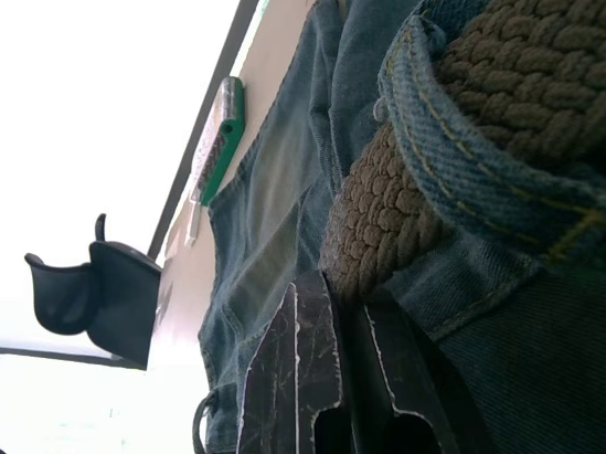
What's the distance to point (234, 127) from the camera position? 51.9 centimeters
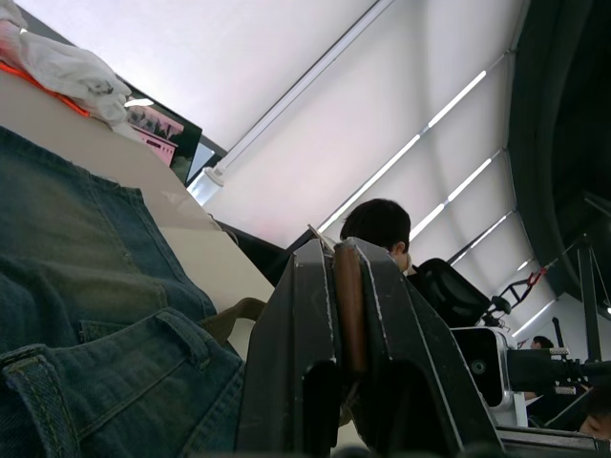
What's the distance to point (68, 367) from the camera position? 18.3 centimeters
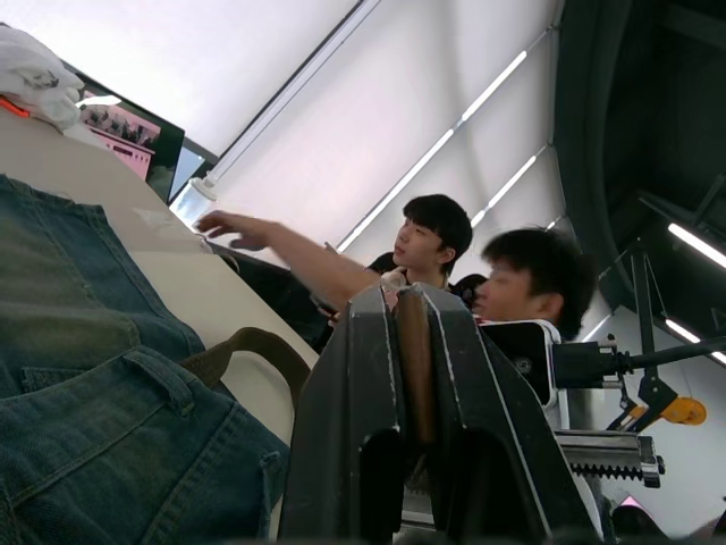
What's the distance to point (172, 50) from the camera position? 101.6 centimeters
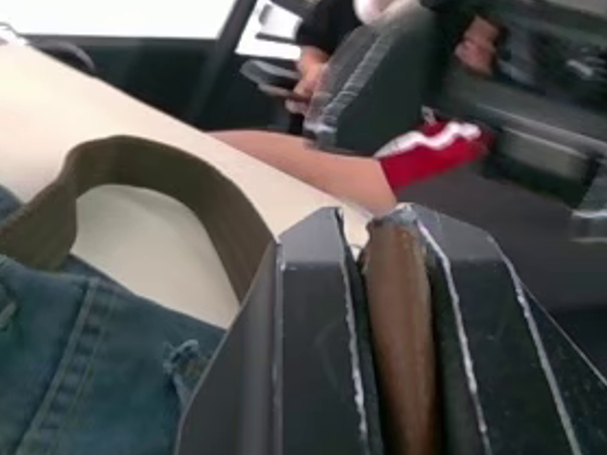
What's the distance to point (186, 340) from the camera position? 30.1 centimeters
